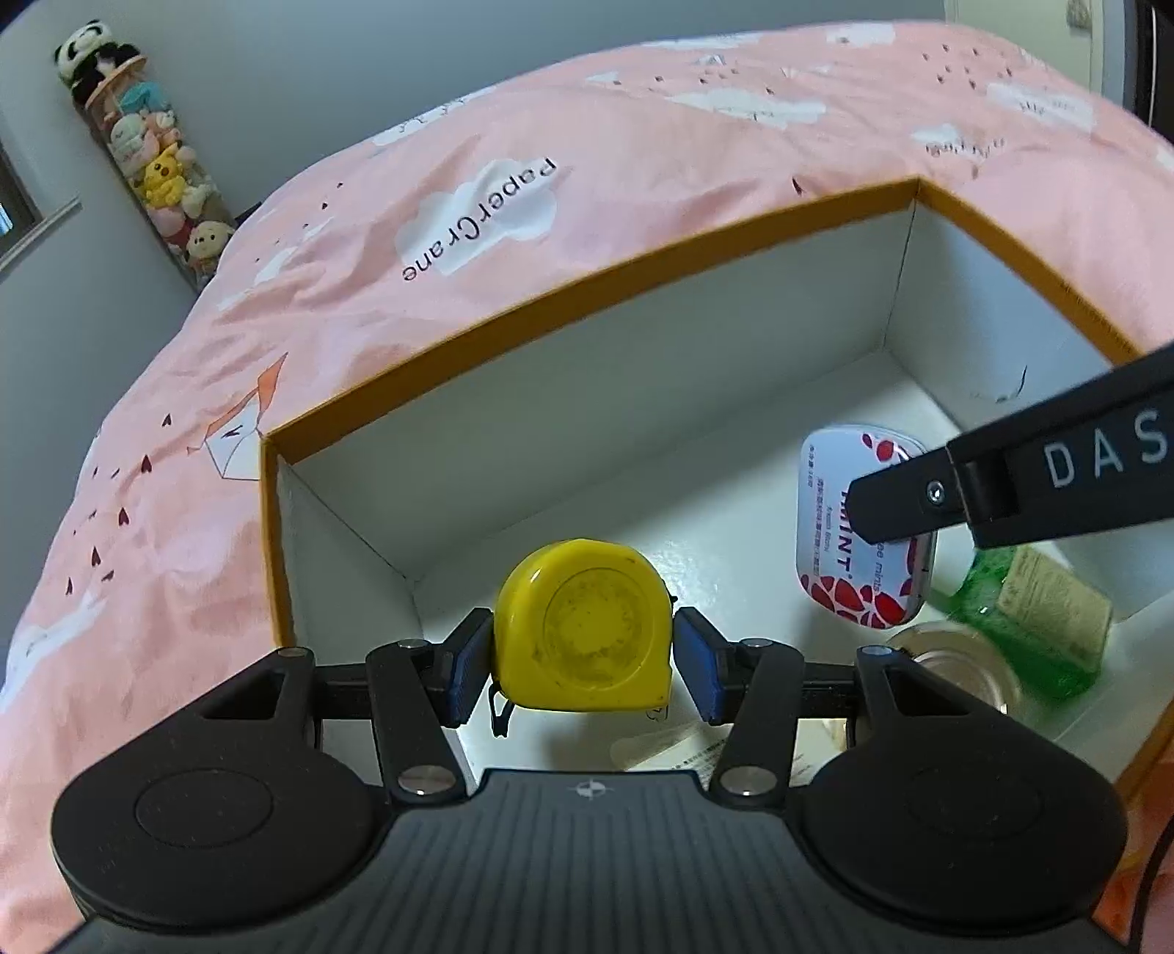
The yellow tape measure: how wide? about 1.8 inches
between the orange-edged box and the yellow tape measure which is further from camera the orange-edged box
What's nearer the camera in this picture, the pink bedspread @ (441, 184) or the green bottle? the green bottle
What is the distance between the pink bedspread and the orange-edged box @ (588, 290), measured point to point? about 14.7 inches
